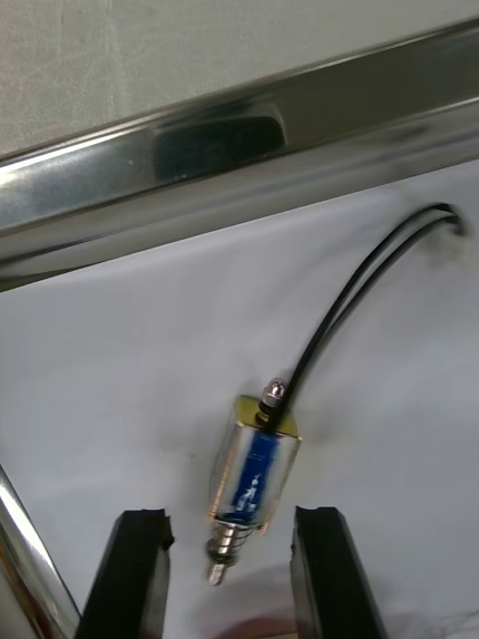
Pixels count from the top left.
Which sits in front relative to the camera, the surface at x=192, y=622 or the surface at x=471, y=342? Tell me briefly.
That's the surface at x=471, y=342.
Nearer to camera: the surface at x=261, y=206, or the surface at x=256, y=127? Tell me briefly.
The surface at x=256, y=127.
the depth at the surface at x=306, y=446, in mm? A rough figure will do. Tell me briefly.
The depth is 121 millimetres.
